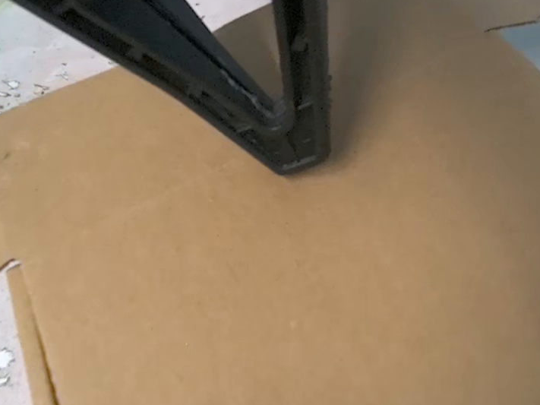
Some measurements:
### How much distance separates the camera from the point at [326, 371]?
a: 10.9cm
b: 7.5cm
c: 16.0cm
a

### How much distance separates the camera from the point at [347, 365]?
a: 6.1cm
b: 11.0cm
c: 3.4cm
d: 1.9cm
b

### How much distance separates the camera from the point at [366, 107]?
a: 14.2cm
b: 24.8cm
a

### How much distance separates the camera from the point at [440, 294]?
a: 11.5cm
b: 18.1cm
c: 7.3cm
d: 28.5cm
a

